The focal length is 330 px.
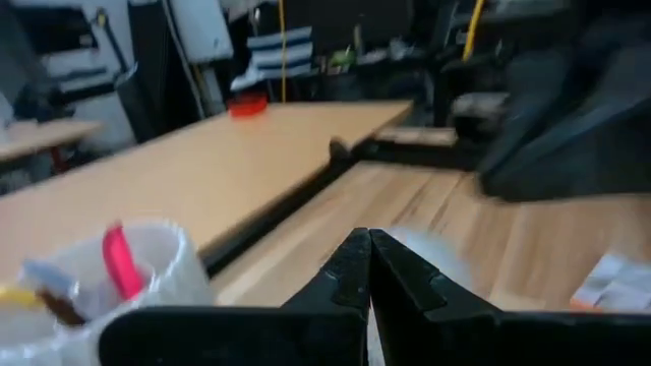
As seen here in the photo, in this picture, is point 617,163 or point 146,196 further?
point 146,196

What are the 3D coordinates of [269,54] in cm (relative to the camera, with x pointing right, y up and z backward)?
(-41.8, 93.0, -231.3)

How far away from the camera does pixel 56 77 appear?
2.674 metres

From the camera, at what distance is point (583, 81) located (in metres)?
0.150

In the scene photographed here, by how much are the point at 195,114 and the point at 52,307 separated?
14.100ft

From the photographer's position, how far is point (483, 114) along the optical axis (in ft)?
0.631

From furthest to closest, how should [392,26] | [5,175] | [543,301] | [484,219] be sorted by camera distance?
[392,26]
[5,175]
[484,219]
[543,301]

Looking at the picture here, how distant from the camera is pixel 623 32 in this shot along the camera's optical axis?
13.9cm

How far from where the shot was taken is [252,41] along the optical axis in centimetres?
239.6

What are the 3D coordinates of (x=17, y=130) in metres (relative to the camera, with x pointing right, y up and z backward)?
(-2.087, 0.375, -2.192)

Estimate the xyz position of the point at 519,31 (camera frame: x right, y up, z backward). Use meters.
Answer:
(0.417, 0.340, -0.713)

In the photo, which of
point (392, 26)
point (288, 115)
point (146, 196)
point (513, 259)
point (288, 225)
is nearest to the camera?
point (513, 259)

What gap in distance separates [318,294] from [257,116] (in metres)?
1.151

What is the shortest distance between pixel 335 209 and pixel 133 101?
1.335 meters

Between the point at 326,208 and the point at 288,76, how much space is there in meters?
1.980

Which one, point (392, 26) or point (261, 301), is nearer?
point (261, 301)

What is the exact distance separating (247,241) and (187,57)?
14.830ft

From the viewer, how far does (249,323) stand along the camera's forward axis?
0.112 feet

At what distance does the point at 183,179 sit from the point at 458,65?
0.635 metres

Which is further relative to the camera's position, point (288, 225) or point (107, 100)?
point (107, 100)

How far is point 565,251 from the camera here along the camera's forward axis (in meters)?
0.319

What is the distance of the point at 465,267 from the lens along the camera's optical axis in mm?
323

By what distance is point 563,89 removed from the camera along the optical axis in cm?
14.4
